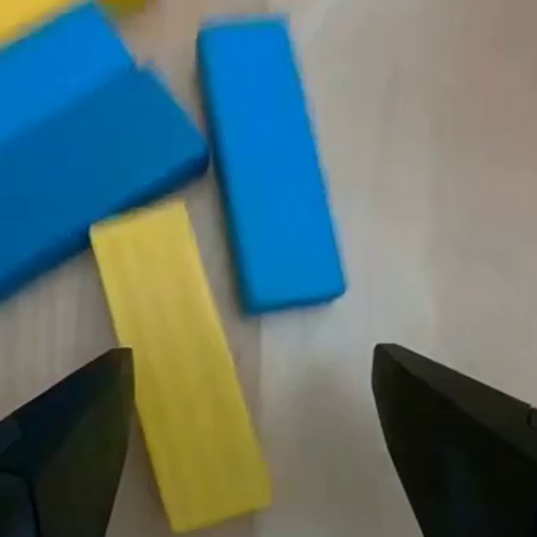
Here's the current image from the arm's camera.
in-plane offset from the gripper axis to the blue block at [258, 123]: 4 mm right, 46 mm up
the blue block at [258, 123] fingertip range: 62 mm
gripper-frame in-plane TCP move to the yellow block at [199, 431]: 11 mm left, 17 mm down
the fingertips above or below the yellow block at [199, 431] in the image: above
